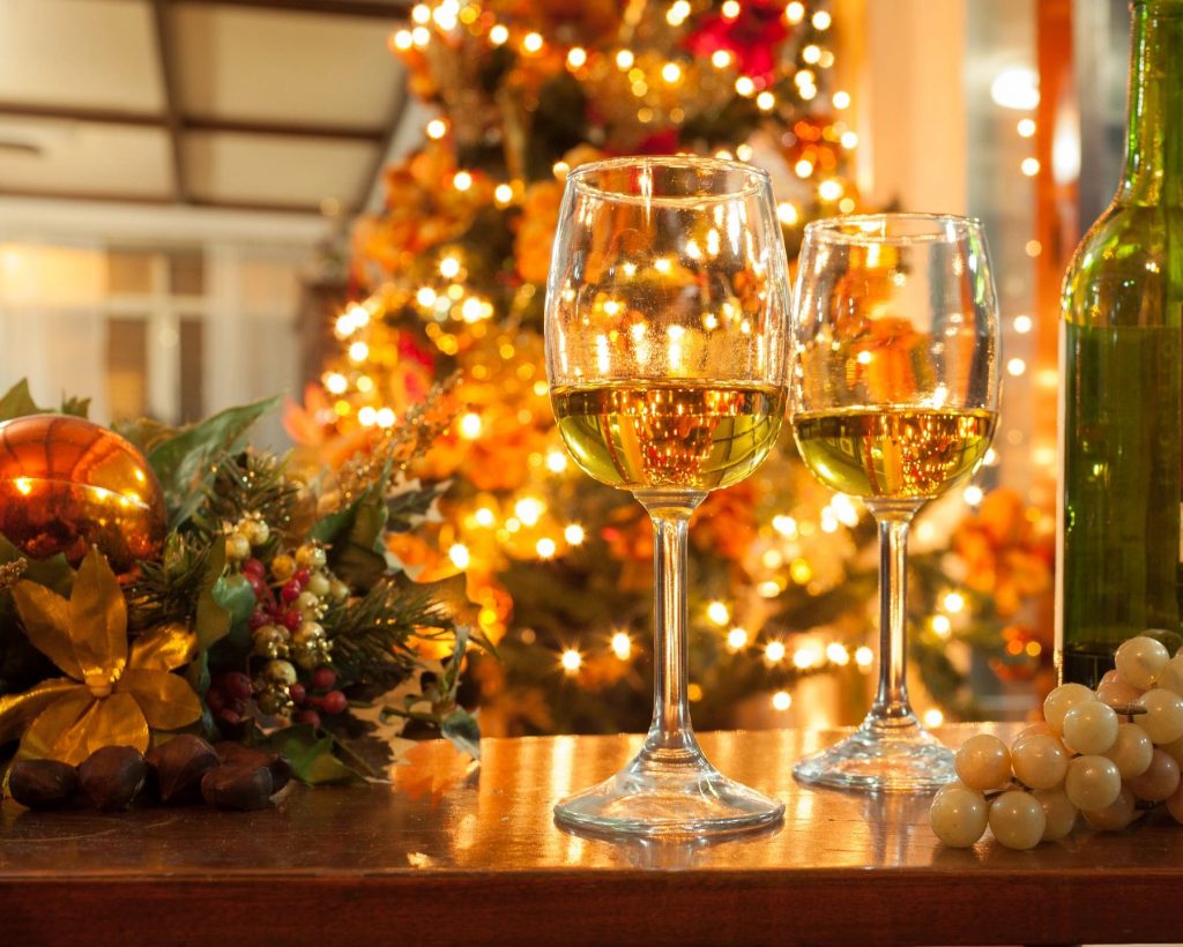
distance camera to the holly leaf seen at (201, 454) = 0.738 m
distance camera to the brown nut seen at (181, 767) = 0.612 m
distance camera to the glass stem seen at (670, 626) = 0.611 m
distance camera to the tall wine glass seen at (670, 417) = 0.608 m
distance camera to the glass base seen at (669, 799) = 0.599 m
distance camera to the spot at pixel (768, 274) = 0.614 m
